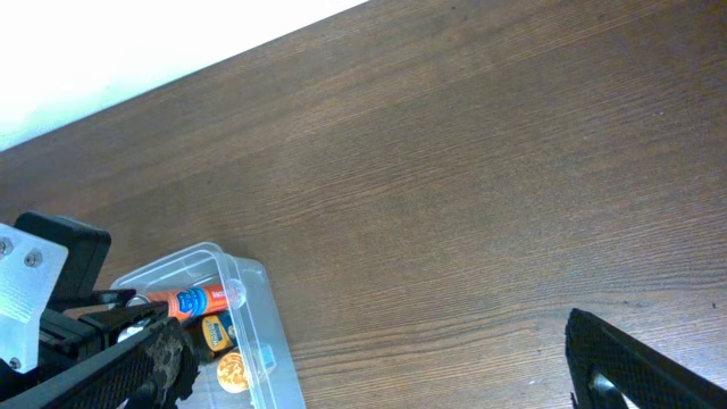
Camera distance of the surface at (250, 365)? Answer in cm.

About 31.4 cm

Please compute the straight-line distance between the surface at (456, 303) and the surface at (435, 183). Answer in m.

About 0.128 m

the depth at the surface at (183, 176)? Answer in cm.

About 48.3 cm

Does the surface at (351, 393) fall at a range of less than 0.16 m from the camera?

Nope

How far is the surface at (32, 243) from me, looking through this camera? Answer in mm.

About 187 mm

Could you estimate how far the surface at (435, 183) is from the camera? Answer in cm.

About 40.2 cm

